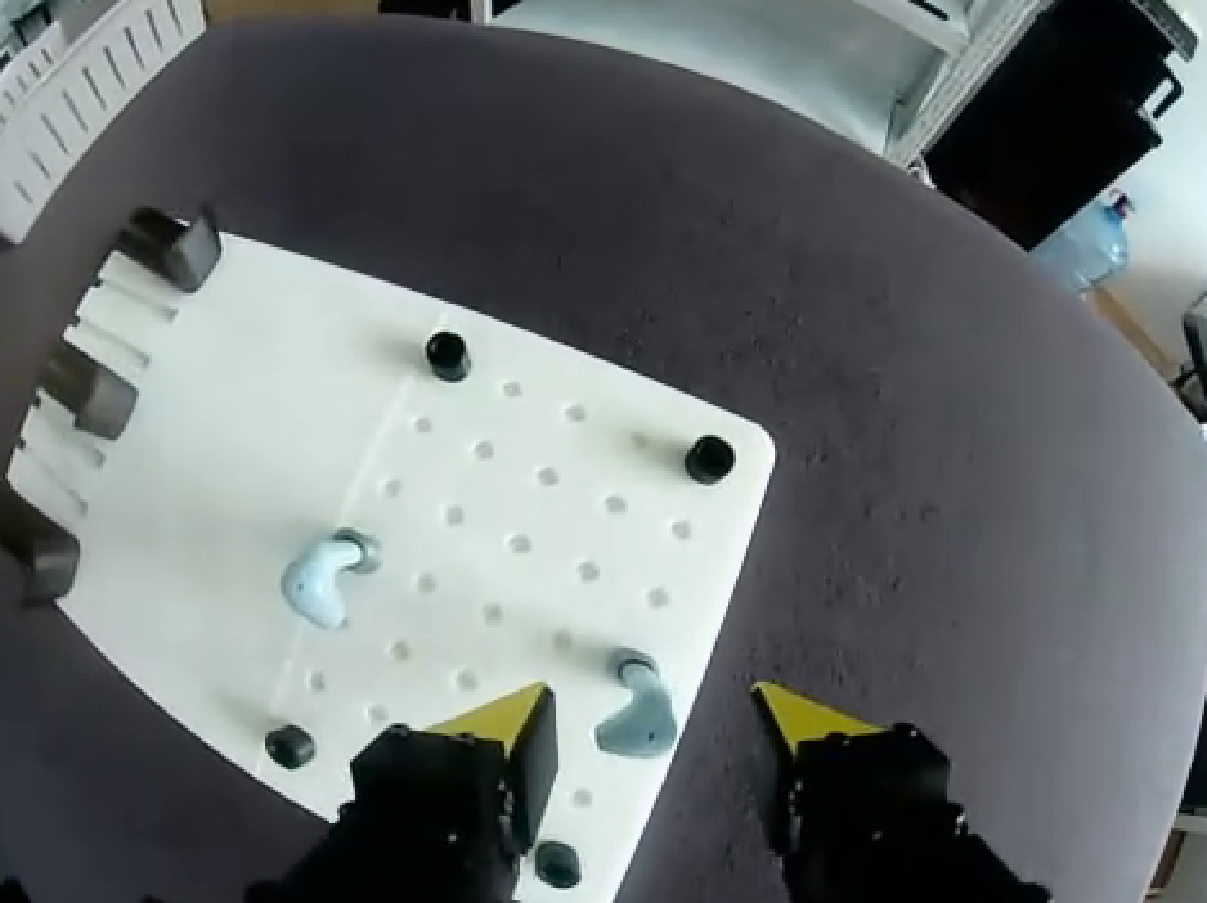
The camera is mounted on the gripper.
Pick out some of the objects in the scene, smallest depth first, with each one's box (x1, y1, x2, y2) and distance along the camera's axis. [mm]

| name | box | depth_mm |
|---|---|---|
| light blue plastic hook | [281, 527, 381, 630] | 100 |
| light blue plastic hook | [594, 648, 677, 759] | 109 |
| blue water bottle | [1032, 190, 1132, 293] | 1012 |

